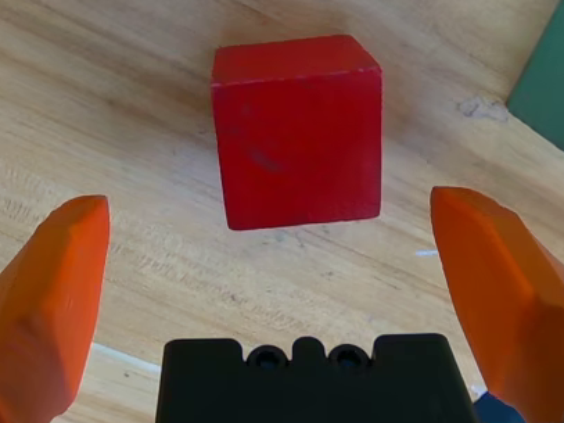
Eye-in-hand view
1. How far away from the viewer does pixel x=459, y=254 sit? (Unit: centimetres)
13.1 centimetres
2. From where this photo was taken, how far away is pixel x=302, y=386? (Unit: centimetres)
7.5 centimetres
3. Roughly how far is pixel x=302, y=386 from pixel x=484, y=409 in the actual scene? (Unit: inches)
7.5 inches
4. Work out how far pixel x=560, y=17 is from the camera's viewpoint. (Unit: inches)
6.2 inches
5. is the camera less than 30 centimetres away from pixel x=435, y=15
yes
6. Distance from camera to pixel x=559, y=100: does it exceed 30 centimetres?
no
